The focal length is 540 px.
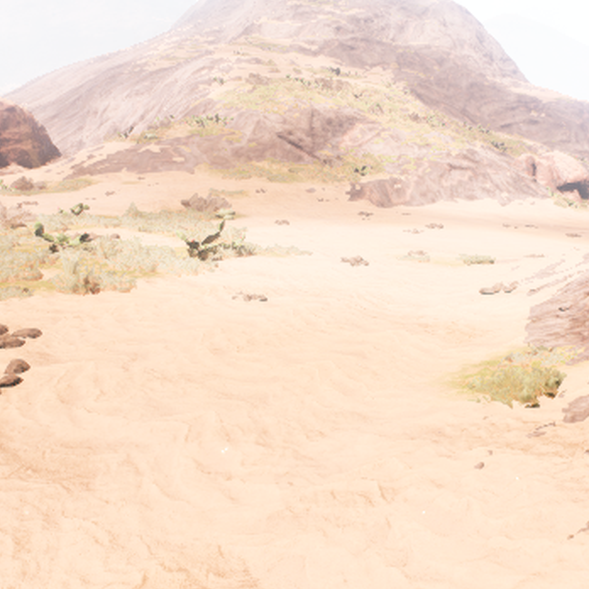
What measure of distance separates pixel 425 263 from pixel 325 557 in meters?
9.00

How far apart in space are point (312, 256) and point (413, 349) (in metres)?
5.72

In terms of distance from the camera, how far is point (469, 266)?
10.2 meters

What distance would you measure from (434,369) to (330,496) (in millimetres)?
2285

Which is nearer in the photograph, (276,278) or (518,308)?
(518,308)

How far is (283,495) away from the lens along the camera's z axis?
106 inches

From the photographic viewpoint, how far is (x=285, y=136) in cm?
2601

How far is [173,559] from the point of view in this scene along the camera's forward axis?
2274 mm

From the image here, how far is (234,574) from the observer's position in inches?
85.9

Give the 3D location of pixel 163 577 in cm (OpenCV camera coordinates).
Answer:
(-52, 114, 217)

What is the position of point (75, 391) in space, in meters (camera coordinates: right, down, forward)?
(-1.58, 0.72, 4.09)

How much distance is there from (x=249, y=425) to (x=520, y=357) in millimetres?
2229

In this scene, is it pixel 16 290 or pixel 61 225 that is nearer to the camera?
pixel 16 290

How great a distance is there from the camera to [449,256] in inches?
462

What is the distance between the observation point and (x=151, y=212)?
51.7ft

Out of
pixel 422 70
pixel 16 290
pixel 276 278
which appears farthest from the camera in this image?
pixel 422 70

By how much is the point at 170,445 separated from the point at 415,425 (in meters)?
1.51

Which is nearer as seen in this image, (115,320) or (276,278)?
(115,320)

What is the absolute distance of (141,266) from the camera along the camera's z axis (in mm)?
8557

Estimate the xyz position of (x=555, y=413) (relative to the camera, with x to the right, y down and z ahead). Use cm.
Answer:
(149, 68, 292)

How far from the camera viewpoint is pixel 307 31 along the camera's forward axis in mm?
54027

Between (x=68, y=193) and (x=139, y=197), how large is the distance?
335 centimetres

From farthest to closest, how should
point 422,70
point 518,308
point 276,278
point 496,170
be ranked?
point 422,70 > point 496,170 > point 276,278 > point 518,308
